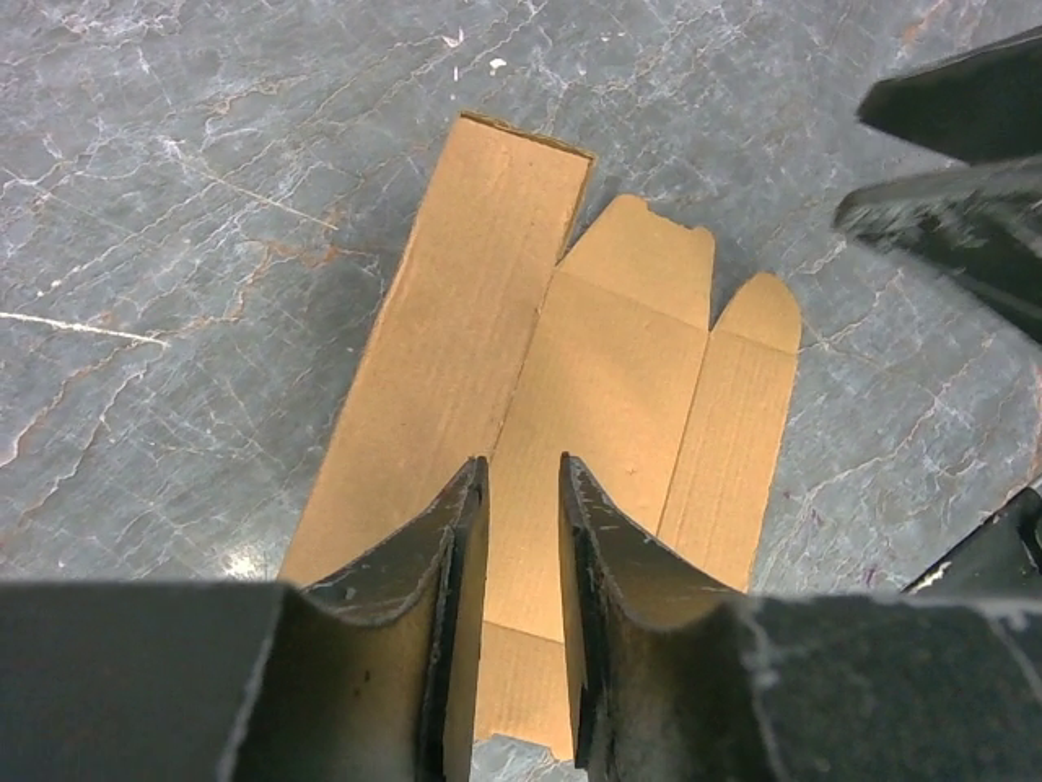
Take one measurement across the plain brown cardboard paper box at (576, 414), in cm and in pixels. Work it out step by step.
True size ≈ 23.5 cm
Endpoints: (481, 661), (653, 216)
Apparent size = √((653 - 481)² + (661 - 216)²) = 477 px
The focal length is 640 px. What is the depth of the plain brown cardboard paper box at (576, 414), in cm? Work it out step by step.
Depth = focal length × true size / apparent size = 640 × 23.5 / 477 = 31.5 cm
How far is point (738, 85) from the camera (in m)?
0.362
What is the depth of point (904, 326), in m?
0.369
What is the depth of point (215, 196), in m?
0.284
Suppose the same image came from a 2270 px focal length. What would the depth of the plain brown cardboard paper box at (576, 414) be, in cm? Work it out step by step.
Depth = focal length × true size / apparent size = 2270 × 23.5 / 477 = 111.8 cm
